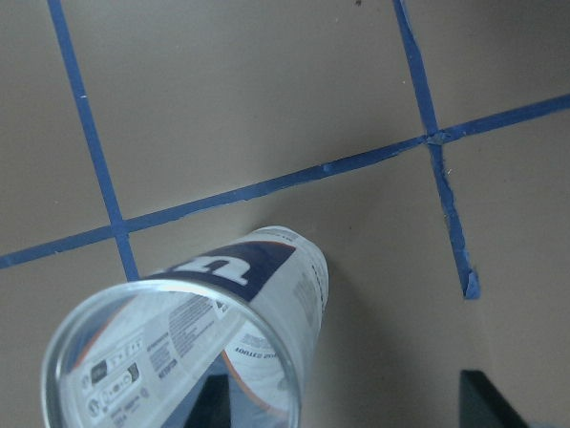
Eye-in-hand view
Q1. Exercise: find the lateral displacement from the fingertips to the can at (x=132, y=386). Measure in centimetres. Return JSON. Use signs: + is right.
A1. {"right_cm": -9.0}

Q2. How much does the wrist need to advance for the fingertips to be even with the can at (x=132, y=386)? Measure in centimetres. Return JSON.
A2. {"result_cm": 3.3}

